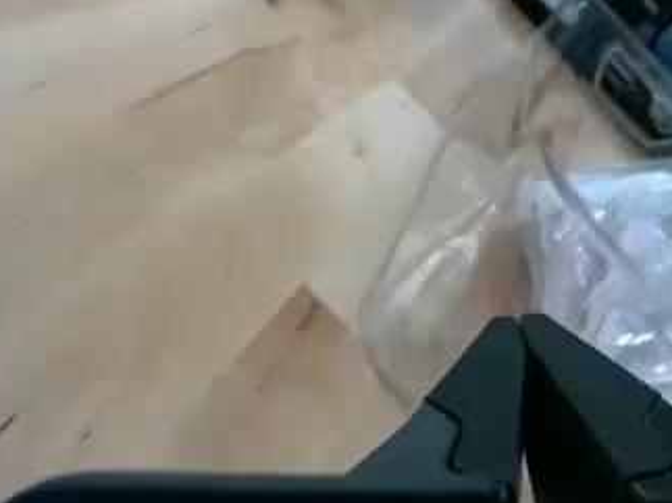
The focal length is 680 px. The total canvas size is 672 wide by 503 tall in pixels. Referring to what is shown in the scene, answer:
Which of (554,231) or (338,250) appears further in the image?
(554,231)

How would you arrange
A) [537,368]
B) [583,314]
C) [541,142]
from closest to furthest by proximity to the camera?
[537,368], [583,314], [541,142]

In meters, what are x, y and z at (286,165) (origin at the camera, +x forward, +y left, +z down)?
(0.301, 0.021, -0.038)

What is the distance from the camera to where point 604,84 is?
0.662 metres

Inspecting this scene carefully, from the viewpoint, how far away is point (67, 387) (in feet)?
0.642

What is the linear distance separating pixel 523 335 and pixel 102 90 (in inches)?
8.48

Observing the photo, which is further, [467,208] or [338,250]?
[467,208]

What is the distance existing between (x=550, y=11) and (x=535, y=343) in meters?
0.658

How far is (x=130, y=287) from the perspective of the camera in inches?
8.82

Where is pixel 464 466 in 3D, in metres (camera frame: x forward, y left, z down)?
(0.059, -0.012, 0.019)

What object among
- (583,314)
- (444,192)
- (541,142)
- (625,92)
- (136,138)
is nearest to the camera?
(136,138)

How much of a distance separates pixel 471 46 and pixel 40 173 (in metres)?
0.375

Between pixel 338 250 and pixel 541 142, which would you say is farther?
pixel 541 142

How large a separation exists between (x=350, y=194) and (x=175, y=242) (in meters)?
0.097

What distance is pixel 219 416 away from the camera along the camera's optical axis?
0.709 ft

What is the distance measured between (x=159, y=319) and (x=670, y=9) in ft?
1.863

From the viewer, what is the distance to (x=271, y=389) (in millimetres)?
231

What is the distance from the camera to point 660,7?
585 millimetres

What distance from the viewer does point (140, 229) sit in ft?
0.781

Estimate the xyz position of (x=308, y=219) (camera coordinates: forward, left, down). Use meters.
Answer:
(0.290, 0.010, -0.014)

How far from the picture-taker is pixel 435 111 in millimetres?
419

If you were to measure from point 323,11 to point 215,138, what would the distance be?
0.156 metres

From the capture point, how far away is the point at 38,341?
19.8cm
